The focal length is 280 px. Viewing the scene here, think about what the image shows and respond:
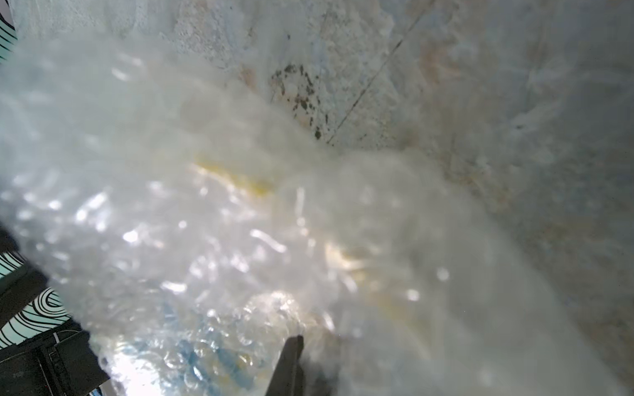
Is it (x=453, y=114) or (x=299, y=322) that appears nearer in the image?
(x=453, y=114)

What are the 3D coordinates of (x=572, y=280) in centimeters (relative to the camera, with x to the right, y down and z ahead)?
(6.4, 1.9, 7.3)

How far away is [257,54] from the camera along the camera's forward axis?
0.110m

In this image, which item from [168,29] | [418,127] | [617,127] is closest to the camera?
[617,127]

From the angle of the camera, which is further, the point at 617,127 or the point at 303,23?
the point at 303,23

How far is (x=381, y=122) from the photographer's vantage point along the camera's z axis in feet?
0.293

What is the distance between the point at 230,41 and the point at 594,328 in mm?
147

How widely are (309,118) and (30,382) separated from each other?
0.388m

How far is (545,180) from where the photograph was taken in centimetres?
7.1

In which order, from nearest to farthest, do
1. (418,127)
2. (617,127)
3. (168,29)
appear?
(617,127), (418,127), (168,29)

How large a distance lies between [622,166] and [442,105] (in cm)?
3.9

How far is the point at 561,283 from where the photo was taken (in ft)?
0.244

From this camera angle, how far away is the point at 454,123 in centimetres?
7.8

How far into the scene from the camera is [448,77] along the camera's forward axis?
76 millimetres

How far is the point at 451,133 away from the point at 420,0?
3.4 cm

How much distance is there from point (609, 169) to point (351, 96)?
0.065 m

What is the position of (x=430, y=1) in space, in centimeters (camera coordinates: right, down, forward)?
(2.9, -4.8, 7.4)

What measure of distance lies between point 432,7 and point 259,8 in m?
0.063

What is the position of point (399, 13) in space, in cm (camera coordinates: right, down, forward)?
(2.3, -4.8, 7.9)

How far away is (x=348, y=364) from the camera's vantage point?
8.1 centimetres

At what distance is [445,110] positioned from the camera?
7.8cm

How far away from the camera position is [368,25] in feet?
0.276

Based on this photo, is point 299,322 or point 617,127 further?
point 299,322
